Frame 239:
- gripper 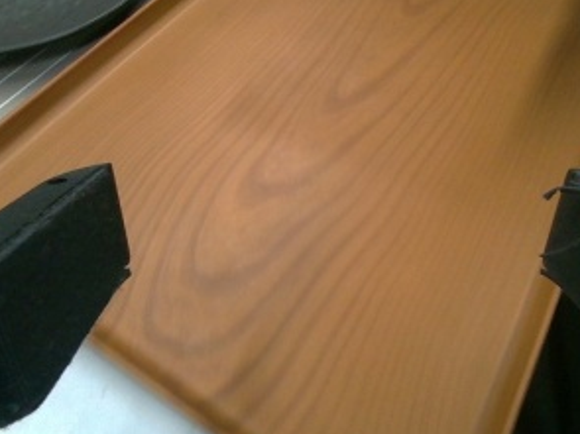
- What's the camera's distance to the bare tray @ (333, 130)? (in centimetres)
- About 23.2 centimeters.
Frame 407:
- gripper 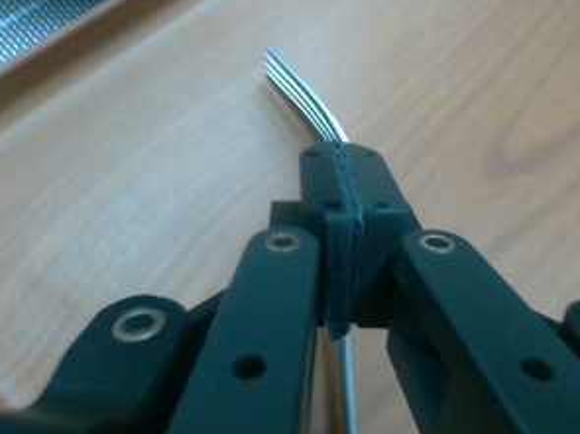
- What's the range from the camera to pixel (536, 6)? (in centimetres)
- About 17.3 centimeters.
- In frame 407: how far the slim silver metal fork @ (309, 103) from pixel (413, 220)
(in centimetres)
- About 7.3 centimeters.
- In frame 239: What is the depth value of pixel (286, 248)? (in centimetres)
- About 20.2 centimeters.
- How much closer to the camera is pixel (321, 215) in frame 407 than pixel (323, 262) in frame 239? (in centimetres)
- 11.6 centimeters.
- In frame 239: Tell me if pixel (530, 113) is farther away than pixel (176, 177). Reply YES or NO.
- YES.
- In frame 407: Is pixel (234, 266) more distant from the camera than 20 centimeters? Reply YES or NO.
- NO.
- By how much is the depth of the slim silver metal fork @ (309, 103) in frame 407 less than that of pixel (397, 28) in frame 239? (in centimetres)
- 12.7 centimeters.
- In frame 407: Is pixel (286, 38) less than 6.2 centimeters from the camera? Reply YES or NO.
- NO.
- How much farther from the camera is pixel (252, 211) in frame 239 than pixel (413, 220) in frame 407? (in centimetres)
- 12.5 centimeters.
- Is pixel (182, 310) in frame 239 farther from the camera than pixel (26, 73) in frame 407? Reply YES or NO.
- YES.
